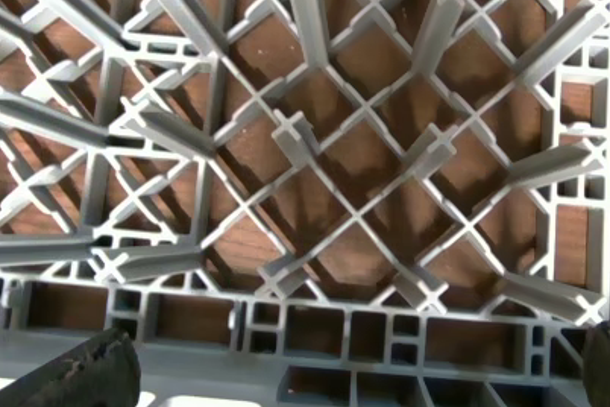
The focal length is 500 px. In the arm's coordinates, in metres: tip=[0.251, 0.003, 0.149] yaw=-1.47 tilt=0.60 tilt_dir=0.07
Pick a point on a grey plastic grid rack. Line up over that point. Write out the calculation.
Grey plastic grid rack: at (323, 357)
Going straight down, the gripper lands at: (345, 286)
Error right in the image ≈ -0.009 m
Error up in the image ≈ -0.034 m
Image right, in the arm's axes = (cos(yaw), sin(yaw)) = (cos(-1.47), sin(-1.47)) = (0.101, -0.995)
Image up, in the arm's axes = (-sin(yaw), cos(yaw)) = (0.995, 0.101)
Move = error right * image right + error up * image up = -0.009 * (0.101, -0.995) + (-0.034) * (0.995, 0.101) = (-0.035, 0.006) m
Target = tip + move = (0.251, 0.003) + (-0.035, 0.006) = (0.216, 0.009) m
Distance to move = sqrt((-0.035)^2 + 0.006^2) = 0.036 m
Lined up already (within 0.02 m)? 0.036 >= 0.02, so no
